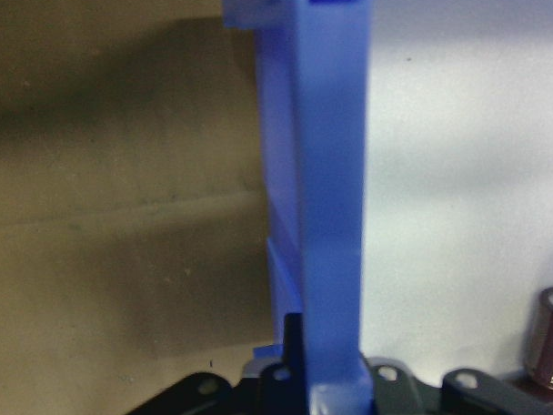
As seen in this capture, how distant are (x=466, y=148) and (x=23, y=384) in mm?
321

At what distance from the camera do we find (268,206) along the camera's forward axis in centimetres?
25.5

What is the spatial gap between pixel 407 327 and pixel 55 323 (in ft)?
0.782

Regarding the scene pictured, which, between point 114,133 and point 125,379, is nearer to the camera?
point 114,133

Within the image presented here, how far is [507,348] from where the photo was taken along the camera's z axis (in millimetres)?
334

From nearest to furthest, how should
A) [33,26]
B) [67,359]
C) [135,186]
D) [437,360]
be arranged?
1. [33,26]
2. [135,186]
3. [67,359]
4. [437,360]

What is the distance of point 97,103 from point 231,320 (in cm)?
15.9

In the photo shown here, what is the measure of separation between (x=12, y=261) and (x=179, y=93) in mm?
138

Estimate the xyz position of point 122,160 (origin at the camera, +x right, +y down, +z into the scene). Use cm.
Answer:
(-8.5, -2.6, 23.3)

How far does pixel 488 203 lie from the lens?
27.8 cm

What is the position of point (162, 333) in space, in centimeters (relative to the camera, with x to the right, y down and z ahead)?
(-7.6, 8.3, 27.9)

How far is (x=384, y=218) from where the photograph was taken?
0.885ft

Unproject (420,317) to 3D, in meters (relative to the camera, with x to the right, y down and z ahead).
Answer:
(0.105, 0.080, 0.308)

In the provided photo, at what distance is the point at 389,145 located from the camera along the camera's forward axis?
0.251 metres

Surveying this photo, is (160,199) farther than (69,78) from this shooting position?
Yes

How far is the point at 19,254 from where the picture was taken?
9.51 inches

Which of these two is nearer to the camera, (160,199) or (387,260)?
(160,199)

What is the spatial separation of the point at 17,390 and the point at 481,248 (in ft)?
1.069

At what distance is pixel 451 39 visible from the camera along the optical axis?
0.759ft

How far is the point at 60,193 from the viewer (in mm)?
233

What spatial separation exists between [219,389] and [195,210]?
6.12 inches

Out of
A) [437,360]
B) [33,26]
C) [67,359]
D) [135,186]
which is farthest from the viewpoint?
[437,360]

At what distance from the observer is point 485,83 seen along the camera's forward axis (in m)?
0.245
